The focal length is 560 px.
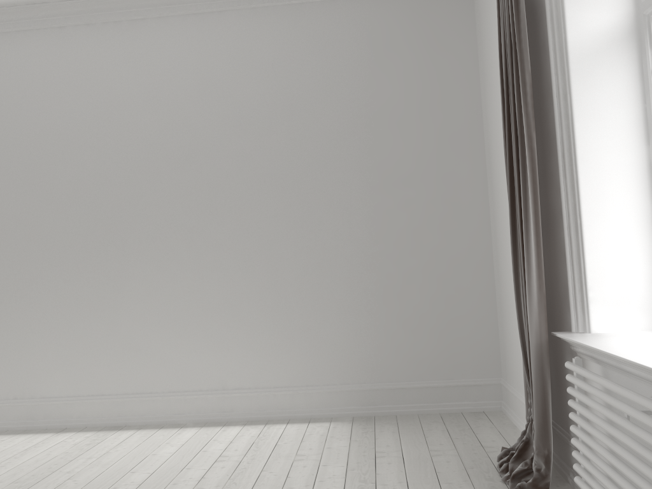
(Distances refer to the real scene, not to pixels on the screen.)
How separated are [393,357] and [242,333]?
3.44 ft

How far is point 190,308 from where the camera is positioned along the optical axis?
3.96 metres

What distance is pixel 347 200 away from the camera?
3.90m

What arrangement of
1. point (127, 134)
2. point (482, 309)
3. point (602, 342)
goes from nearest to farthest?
point (602, 342) < point (482, 309) < point (127, 134)

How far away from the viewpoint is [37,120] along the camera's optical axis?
4107 mm

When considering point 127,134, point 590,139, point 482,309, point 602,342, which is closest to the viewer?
point 602,342

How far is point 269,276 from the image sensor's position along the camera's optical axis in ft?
12.9

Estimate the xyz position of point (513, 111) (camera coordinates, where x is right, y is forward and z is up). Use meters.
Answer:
(0.84, 2.54, 0.60)

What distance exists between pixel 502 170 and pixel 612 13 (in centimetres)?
120

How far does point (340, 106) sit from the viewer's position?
3.93 meters

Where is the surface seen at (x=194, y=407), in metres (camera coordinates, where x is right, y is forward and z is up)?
(-0.91, 3.91, -1.13)

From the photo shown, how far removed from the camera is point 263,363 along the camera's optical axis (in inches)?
153

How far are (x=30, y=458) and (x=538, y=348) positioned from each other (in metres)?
2.91

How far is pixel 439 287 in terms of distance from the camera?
3.82 metres

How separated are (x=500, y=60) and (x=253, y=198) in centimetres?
189

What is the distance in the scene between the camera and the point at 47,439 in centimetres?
370

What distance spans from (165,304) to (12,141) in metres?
1.65

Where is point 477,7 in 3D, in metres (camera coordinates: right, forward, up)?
(1.02, 3.78, 1.59)

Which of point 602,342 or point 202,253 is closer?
point 602,342

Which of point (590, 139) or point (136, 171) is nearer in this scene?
point (590, 139)

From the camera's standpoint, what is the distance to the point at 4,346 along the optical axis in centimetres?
405

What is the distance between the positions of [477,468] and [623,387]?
1239 millimetres

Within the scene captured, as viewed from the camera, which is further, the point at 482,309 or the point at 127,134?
the point at 127,134
